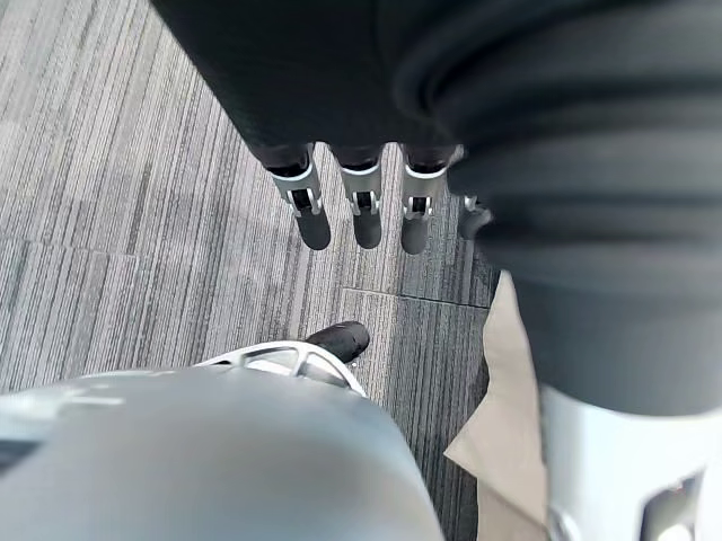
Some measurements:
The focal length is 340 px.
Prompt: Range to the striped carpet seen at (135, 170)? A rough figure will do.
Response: 51 centimetres

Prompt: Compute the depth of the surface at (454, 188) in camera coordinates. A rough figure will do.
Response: 6 centimetres

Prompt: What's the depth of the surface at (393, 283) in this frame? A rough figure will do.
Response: 57 centimetres

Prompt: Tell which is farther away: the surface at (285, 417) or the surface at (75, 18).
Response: the surface at (75, 18)

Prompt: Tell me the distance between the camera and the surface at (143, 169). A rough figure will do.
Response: 51 centimetres

